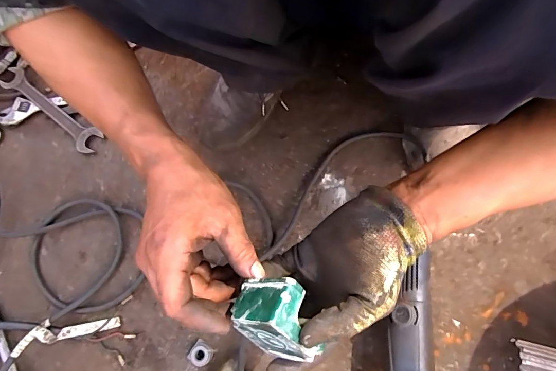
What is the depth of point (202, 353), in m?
0.461
